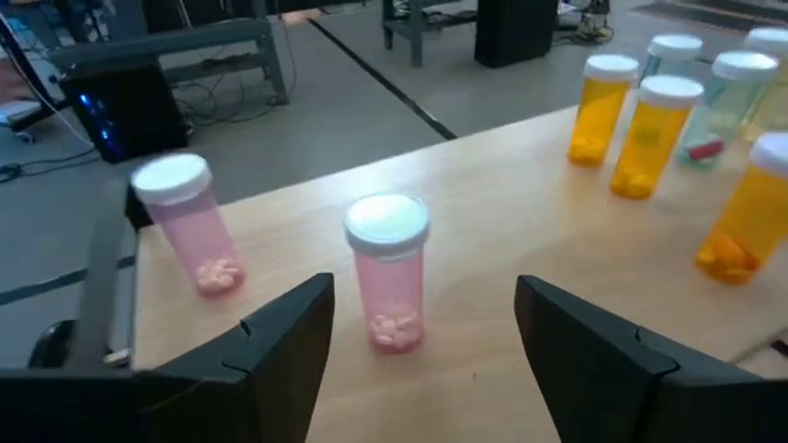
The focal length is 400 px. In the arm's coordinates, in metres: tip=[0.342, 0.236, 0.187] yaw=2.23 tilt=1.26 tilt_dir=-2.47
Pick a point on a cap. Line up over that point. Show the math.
Cap: at (387, 217)
Where the gripper would land: (432, 395)
Error right in the image ≈ -0.012 m
Error up in the image ≈ 0.025 m
Image right, in the arm's axes = (cos(yaw), sin(yaw)) = (cos(2.23), sin(2.23)) = (-0.612, 0.790)
Image up, in the arm's axes = (-sin(yaw), cos(yaw)) = (-0.790, -0.612)
Move = error right × image right + error up × image up = -0.012 × (-0.612, 0.790) + 0.025 × (-0.790, -0.612) = (-0.012, -0.025) m
Target = tip + move = (0.342, 0.236) + (-0.012, -0.025) = (0.330, 0.211) m
Length of the move = √((-0.012)² + (-0.025)²) = 0.028 m
Lined up already (within 0.02 m)? 0.028 ≥ 0.02, so no
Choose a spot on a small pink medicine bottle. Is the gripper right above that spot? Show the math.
Small pink medicine bottle: at (170, 180)
Where the gripper would land: (432, 395)
Error right in the image ≈ -0.090 m
Error up in the image ≈ 0.047 m
Image right, in the arm's axes = (cos(yaw), sin(yaw)) = (cos(2.23), sin(2.23)) = (-0.612, 0.790)
Image up, in the arm's axes = (-sin(yaw), cos(yaw)) = (-0.790, -0.612)
Move = error right × image right + error up × image up = -0.090 × (-0.612, 0.790) + 0.047 × (-0.790, -0.612) = (0.018, -0.100) m
Target = tip + move = (0.342, 0.236) + (0.018, -0.100) = (0.360, 0.136) m
Length of the move = √(0.018² + (-0.100)²) = 0.102 m
Lined up (within 0.02 m)? 0.102 ≥ 0.02, so no
